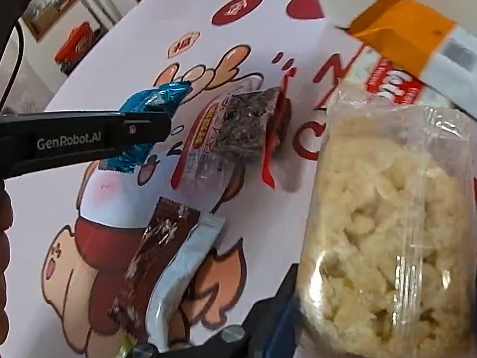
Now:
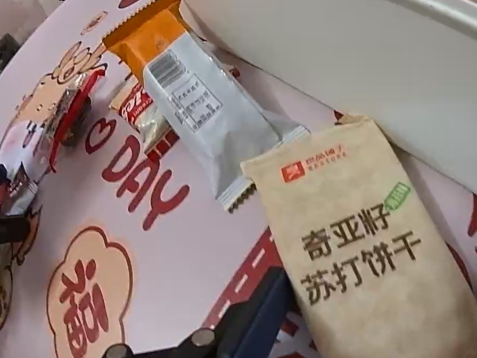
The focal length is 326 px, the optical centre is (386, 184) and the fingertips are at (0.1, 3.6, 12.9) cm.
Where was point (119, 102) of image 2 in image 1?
[357, 97]
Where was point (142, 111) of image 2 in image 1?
[415, 98]
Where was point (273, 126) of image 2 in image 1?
out of view
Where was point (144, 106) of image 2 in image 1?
[413, 95]
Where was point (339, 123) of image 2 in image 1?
out of view
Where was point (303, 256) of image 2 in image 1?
out of view
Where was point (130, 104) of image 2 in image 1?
[384, 96]
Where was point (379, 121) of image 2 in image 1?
out of view
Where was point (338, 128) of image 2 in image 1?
out of view
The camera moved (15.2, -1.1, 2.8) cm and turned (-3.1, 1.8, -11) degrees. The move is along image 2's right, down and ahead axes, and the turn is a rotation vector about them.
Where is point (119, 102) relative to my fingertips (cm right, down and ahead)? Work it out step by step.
Same point in image 1: (357, 97)
Lens distortion: too large to triangulate
Depth by eye ≈ 14.7 cm
Right of the camera ≈ -16.6 cm
Down from the camera ≈ -5.2 cm
Offset = (right, down, depth) − fingertips = (-16.6, -5.2, 14.7) − (0.1, 3.6, 12.9) = (-16.7, -8.8, 1.8) cm
Would closing now pinch that exact spot? no
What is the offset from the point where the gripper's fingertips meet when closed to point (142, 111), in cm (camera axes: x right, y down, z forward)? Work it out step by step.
Same point in image 1: (415, 98)
Lens distortion: too large to triangulate
Depth by eye ≈ 13.8 cm
Right of the camera ≈ -13.3 cm
Down from the camera ≈ -4.0 cm
Offset = (right, down, depth) − fingertips = (-13.3, -4.0, 13.8) − (0.1, 3.6, 12.9) = (-13.4, -7.6, 0.9) cm
Would closing now pinch that exact spot? no
